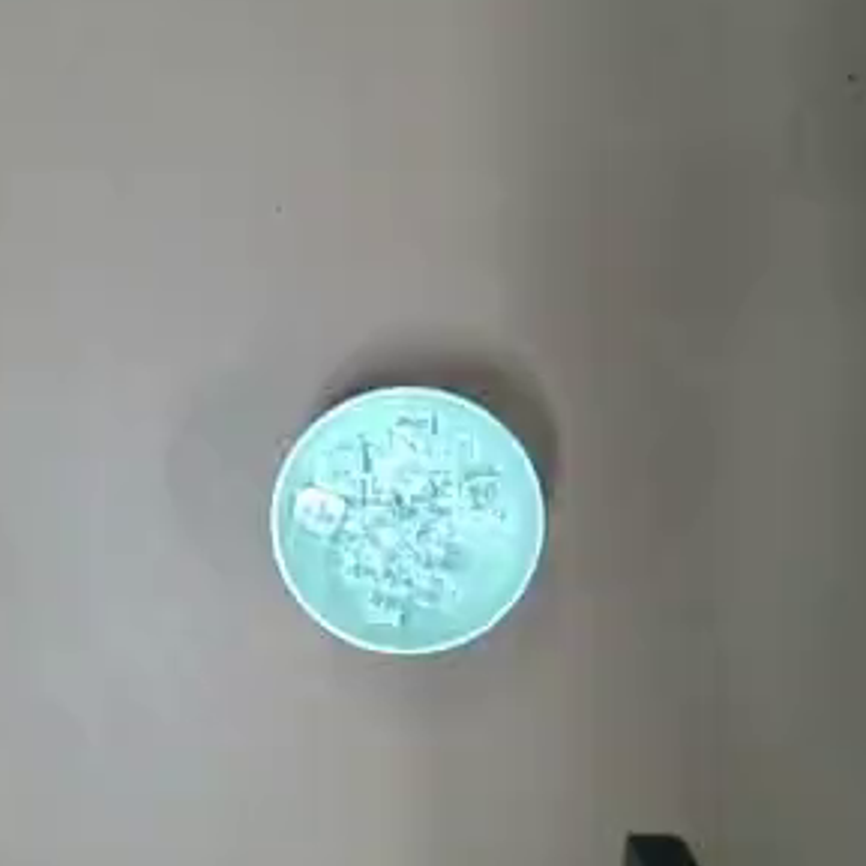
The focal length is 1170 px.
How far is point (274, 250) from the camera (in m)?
0.610
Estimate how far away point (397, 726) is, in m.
0.648
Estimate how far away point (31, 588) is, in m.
0.640
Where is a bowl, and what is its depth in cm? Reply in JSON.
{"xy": [501, 591], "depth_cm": 59.6}
